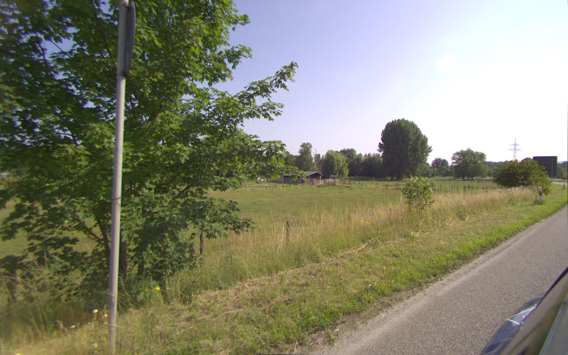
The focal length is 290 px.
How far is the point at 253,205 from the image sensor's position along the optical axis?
31.5 metres

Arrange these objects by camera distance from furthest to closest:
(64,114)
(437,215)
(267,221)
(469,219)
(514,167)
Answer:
(514,167), (267,221), (469,219), (437,215), (64,114)

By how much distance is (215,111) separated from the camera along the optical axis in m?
4.96

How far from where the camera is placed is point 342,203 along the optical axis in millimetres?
33470

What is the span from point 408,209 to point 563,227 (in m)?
4.87

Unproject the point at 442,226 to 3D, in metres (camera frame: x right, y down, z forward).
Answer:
(5.23, 1.62, 9.48)

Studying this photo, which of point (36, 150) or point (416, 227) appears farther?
point (416, 227)

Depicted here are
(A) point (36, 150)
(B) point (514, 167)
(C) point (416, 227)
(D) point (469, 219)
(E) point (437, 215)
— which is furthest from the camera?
(B) point (514, 167)

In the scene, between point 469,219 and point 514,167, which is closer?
point 469,219

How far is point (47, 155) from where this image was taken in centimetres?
500

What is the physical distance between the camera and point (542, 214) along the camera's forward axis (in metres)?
11.0

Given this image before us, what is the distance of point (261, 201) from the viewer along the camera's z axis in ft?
117

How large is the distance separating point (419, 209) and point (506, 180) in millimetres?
29630

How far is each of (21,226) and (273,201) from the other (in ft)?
102

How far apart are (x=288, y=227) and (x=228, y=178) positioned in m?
11.1

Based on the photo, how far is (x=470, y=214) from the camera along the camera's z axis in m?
11.5

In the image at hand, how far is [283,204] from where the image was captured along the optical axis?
31.5 meters

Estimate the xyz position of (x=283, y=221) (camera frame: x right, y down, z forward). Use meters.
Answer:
(0.20, 3.07, 19.74)

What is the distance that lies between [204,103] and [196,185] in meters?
1.67

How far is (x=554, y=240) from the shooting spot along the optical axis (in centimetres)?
705

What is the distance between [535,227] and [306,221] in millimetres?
11332

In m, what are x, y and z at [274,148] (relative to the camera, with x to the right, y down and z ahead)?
(-0.08, -0.32, 3.74)

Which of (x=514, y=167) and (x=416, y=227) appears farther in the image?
(x=514, y=167)
